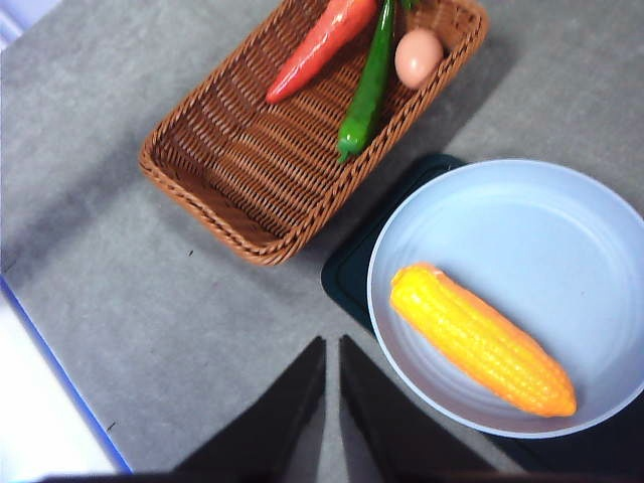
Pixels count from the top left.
The thin blue strip near column 30, row 326 is at a depth of 438 millimeters.
The breadth of the corn near column 486, row 346 is about 44 millimeters.
Between the basket near column 249, row 165 and the light-blue plate near column 530, row 235, the one closer to the camera is the light-blue plate.
The distance separating the light-blue plate near column 530, row 235 and the thin blue strip near column 30, row 326 is roughly 459 millimeters.
